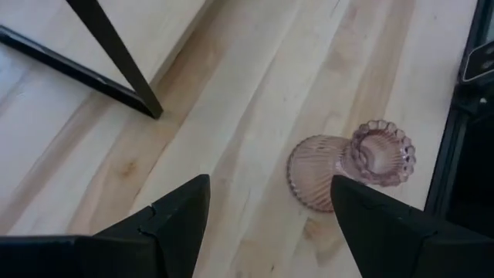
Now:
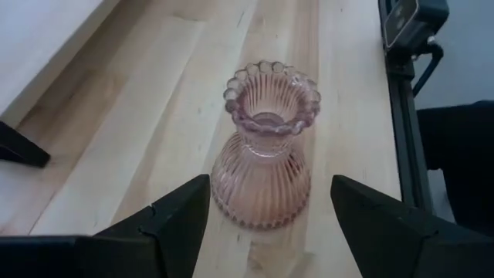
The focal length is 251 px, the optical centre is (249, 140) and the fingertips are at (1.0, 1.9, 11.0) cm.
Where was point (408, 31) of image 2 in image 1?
[491, 75]
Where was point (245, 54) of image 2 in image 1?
[332, 50]
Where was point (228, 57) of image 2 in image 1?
[316, 50]
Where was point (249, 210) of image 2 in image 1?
[311, 196]
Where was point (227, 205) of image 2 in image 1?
[297, 189]
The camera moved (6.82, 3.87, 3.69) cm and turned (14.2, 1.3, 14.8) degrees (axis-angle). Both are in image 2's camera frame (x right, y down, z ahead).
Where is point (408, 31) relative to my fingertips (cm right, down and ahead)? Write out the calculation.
Same point in image 1: (491, 75)
Lens distortion: small
Corrected for the turn = (491, 75) rotated by (-14.2, -1.3, -14.8) degrees = (452, 85)
Disparity in y = 85 - 31 = 54 px
Pixels from centre = 85 - 140 = -55 px
Depth = (focal length * move down - pixels from centre * move ahead) / disparity = (251 * 3.87 - (-55) * 3.69) / 54 = (971.37 - (-202.95)) / 54 = 1174.32 / 54 = 21.7 cm
Right of the camera: about 14.0 cm
Down from the camera: about -9.6 cm
From the fingertips = (right, down, depth) - fingertips = (14.0, -9.6, 21.7) - (1.0, 1.9, 11.0) = (13.0, -11.5, 10.7) cm
If I closed now, would that point be between the fingertips? no
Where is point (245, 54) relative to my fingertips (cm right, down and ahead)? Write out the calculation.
Same point in image 1: (332, 50)
Lens distortion: small
Corrected for the turn = (332, 50) rotated by (-14.2, -1.3, -14.8) degrees = (305, 100)
Disparity in x = 305 - 245 = 60 px
Pixels from centre = 305 - 249 = 56 px
Depth = (focal length * move right - pixels from centre * move ahead) / disparity = (251 * 6.82 - 56 * 3.69) / 60 = (1711.82 - 206.64) / 60 = 1505.18 / 60 = 25.1 cm
Right of the camera = (x - centre x) * depth / focal length = (245 - 249) * 25.1 / 251 = -0.4 cm
Down from the camera = (y - centre y) * depth / focal length = (54 - 140) * 25.1 / 251 = -8.6 cm
From the fingertips = (right, down, depth) - fingertips = (-0.4, -8.6, 25.1) - (1.0, 1.9, 11.0) = (-1.4, -10.5, 14.1) cm
If I closed now, would that point be between the fingertips? no
